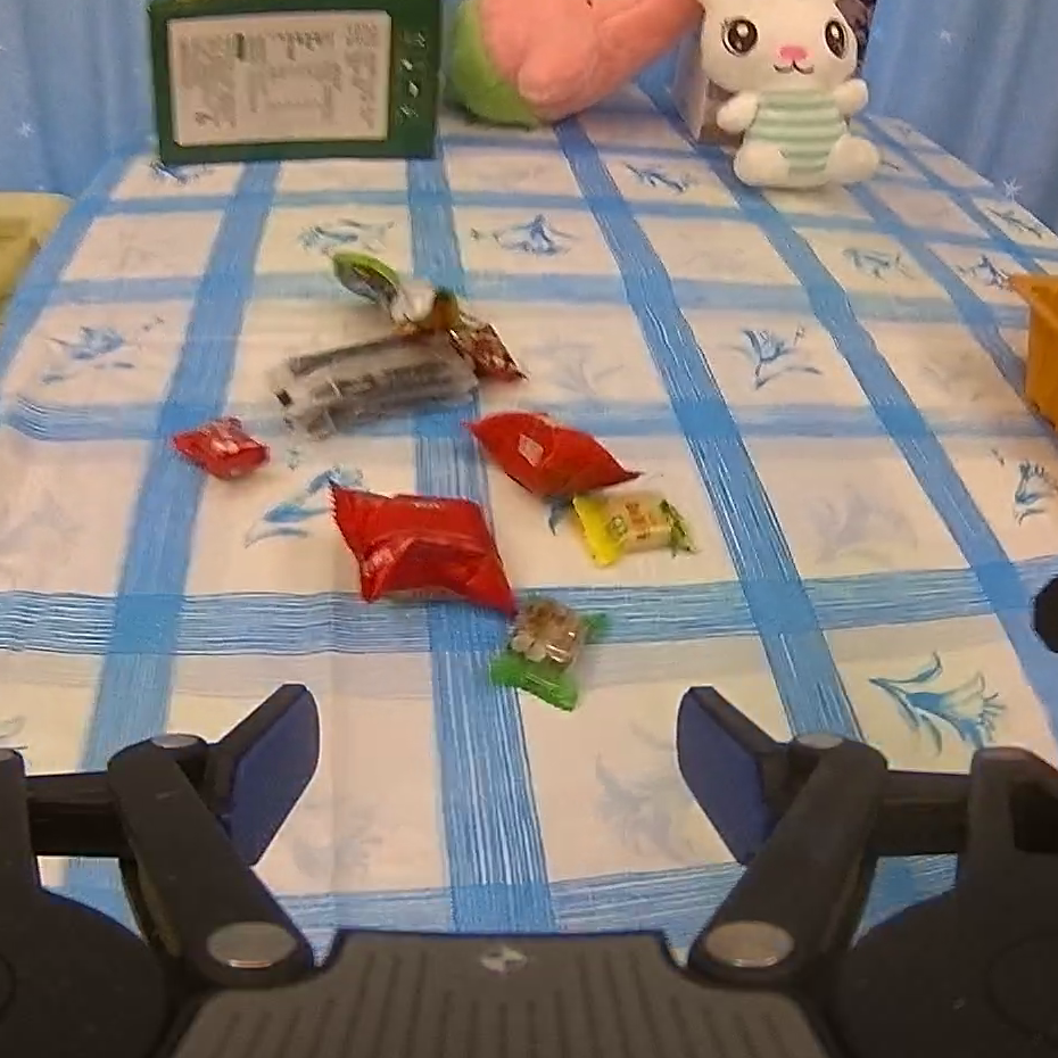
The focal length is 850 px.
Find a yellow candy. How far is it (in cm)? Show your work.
Pixel: (629, 525)
Edges: (579, 534), (681, 514)
Size in the image = sqrt((681 - 579)**2 + (534 - 514)**2) = 104 px
Real size ~ 4.2 cm
Depth = focal length * real size / size in the image = 850 * 4.2 / 104 = 34.3 cm
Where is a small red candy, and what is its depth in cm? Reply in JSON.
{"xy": [223, 448], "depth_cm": 32.5}
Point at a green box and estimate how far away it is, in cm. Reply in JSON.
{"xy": [297, 75], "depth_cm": 51.8}
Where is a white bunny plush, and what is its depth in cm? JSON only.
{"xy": [792, 79], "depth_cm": 54.0}
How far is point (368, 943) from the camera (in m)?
0.060
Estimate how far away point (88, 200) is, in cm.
50.6
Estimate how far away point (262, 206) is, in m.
0.504
